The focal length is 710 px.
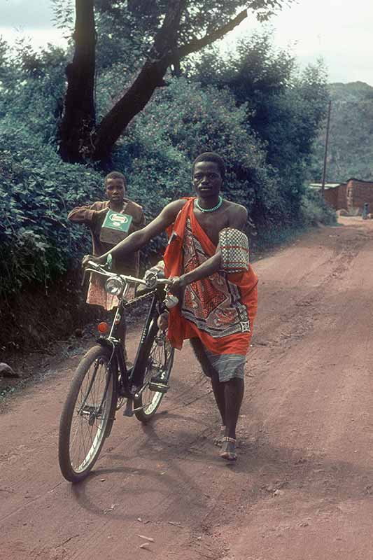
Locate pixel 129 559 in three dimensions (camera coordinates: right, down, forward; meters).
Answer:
(-0.29, 1.42, 3.58)

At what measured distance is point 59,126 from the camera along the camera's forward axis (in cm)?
1256

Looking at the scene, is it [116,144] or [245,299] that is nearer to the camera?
[245,299]

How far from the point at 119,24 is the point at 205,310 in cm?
1952

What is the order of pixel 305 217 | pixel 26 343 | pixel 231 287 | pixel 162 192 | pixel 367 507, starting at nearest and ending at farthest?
1. pixel 367 507
2. pixel 231 287
3. pixel 26 343
4. pixel 162 192
5. pixel 305 217

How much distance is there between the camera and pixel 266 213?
74.1 feet

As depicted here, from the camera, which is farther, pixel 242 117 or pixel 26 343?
pixel 242 117

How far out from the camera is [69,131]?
12391 mm

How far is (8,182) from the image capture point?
8375 mm

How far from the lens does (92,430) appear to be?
4.72m

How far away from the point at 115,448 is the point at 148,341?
32.2 inches

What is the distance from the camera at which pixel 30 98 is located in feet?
49.6

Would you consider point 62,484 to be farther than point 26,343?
No

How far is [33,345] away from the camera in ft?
26.6

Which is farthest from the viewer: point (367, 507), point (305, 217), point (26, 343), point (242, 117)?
point (305, 217)

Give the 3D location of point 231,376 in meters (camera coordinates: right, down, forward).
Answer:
(0.31, 0.67, 4.89)

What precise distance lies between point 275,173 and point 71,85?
13.0 m

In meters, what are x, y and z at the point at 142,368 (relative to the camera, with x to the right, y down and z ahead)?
(-0.32, 0.64, 5.09)

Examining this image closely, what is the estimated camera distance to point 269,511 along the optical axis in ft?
13.7

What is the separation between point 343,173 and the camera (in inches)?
2832

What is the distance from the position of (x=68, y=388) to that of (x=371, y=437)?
9.44 ft

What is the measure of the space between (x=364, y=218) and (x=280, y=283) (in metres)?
32.5

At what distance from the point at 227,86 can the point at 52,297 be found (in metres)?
16.1
